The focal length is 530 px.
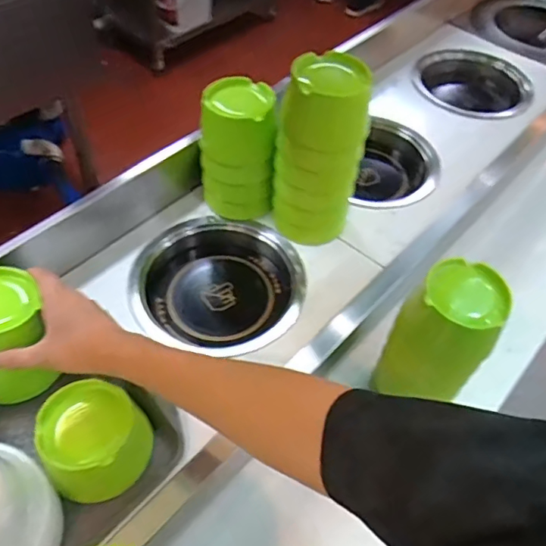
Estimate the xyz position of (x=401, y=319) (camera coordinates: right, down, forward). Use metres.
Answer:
(0.152, 0.055, 0.621)

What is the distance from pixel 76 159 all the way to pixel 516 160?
137.3cm

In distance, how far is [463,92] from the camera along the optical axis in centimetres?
112.1

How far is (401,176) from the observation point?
0.907 meters

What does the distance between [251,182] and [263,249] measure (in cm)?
9.7

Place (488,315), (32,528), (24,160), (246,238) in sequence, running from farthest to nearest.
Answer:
(24,160), (246,238), (488,315), (32,528)

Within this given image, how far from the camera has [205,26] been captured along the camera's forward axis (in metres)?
2.399

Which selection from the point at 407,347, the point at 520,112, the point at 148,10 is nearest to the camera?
the point at 407,347

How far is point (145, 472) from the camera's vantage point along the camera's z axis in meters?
0.540

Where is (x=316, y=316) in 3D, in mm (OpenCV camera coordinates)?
(59, 60, 718)

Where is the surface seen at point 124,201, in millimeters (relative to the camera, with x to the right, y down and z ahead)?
(-299, -144, 1063)

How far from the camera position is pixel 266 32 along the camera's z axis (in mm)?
2162

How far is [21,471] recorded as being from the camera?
474mm

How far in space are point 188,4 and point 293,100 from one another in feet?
6.094

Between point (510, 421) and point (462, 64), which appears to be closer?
point (510, 421)

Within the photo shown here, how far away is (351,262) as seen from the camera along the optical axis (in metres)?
0.747

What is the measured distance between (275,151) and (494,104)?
62.6cm

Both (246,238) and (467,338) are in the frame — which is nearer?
(467,338)

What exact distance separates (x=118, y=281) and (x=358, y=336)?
343 mm

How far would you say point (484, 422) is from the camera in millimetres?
307

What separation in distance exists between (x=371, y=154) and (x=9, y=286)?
0.637m

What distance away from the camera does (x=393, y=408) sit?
33.5cm

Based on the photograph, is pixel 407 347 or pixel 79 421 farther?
pixel 407 347
